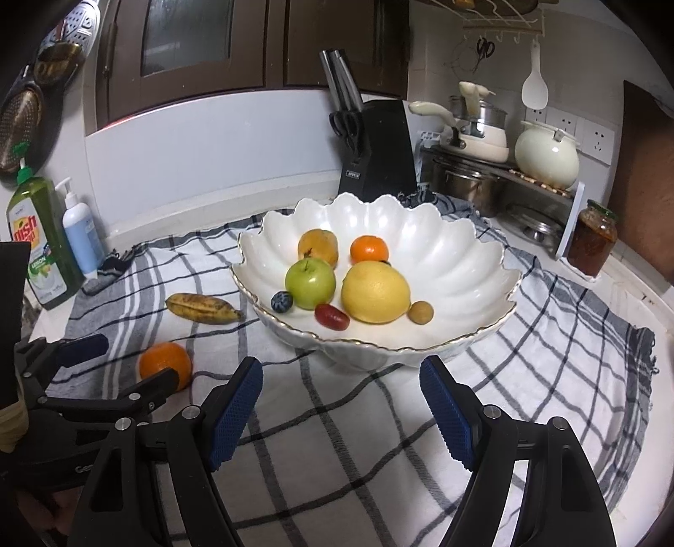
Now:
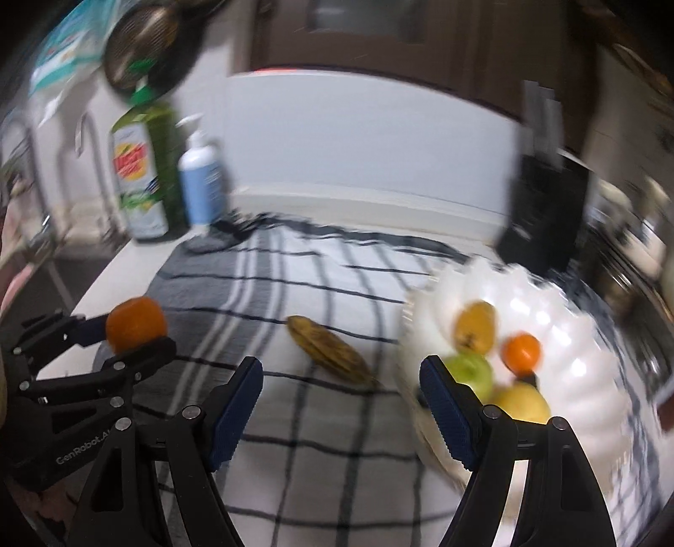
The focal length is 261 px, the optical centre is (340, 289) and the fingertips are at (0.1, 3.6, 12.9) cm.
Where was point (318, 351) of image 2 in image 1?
[191, 308]
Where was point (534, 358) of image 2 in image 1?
[380, 250]
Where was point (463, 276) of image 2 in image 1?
[290, 215]
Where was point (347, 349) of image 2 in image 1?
[211, 298]
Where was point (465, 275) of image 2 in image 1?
[293, 214]
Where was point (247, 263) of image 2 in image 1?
[132, 283]
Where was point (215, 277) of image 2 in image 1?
[111, 302]
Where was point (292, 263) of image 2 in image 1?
[165, 269]
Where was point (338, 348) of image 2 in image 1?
[204, 300]
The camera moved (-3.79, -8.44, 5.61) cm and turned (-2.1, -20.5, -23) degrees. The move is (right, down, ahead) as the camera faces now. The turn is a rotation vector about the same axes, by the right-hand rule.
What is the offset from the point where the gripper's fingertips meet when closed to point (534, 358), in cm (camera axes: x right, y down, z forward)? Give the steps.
Same point in image 1: (380, 250)
Lens distortion: too large to triangulate
Depth ≈ 20.3 cm
Right of the camera ≈ 19.7 cm
Down from the camera ≈ 7.0 cm
Offset = (right, down, depth) - fingertips = (19.7, 7.0, 20.3) - (0.1, 3.6, 12.9) = (19.6, 3.4, 7.4) cm
Between the fingers? no
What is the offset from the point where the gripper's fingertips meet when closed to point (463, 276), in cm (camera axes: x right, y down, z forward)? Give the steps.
Same point in image 1: (290, 215)
Lens distortion: small
Without the rotation = (290, 215) rotated by (2.1, 20.5, 23) degrees = (418, 208)
Disparity in y = 208 - 276 = -68 px
Pixels from centre = 208 - 289 = -81 px
Depth = (focal length × move down - pixels from centre × move ahead) / disparity = (261 × (-8.44) - (-81) × 5.61) / (-68) = (-2202.84 - (-454.41)) / (-68) = -1748.43 / (-68) = 25.7 cm
Right of the camera ≈ 13.1 cm
Down from the camera ≈ -1.4 cm
Offset = (right, down, depth) - fingertips = (13.1, -1.4, 25.7) - (0.1, 3.6, 12.9) = (13.0, -5.0, 12.8) cm
Between the fingers? no
